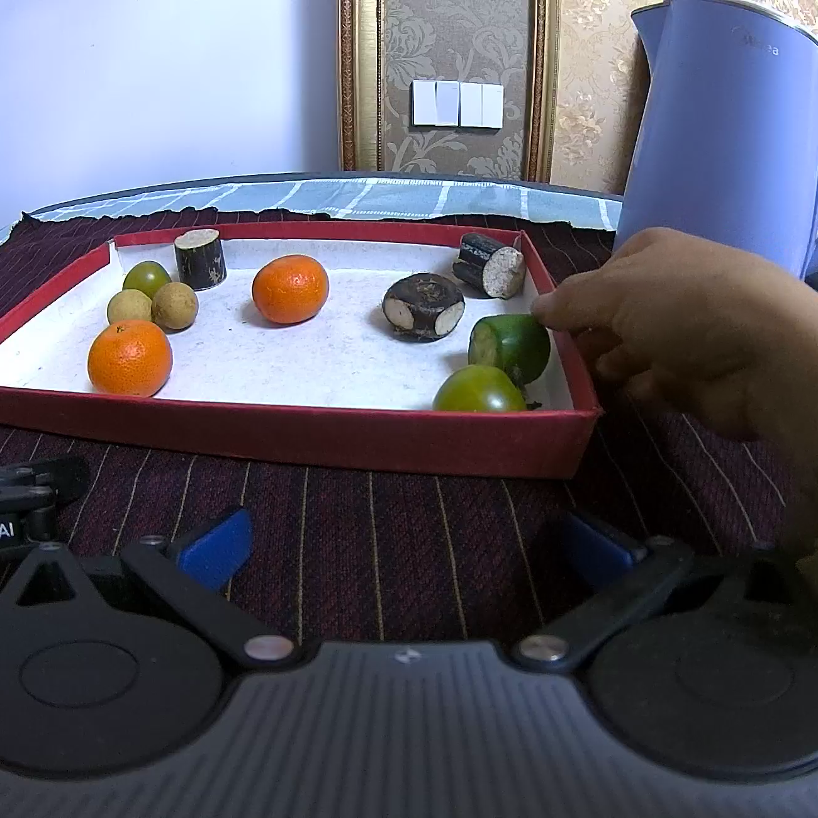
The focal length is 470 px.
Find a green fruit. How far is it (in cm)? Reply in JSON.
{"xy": [472, 387], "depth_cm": 16.3}
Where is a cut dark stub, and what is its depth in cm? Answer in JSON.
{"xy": [489, 265], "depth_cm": 26.4}
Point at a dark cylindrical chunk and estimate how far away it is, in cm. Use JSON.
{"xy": [199, 248], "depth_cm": 27.4}
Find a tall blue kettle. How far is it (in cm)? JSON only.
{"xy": [730, 148], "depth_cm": 19.8}
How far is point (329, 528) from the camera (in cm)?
15.3
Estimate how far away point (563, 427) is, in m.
0.148
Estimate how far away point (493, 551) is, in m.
0.145
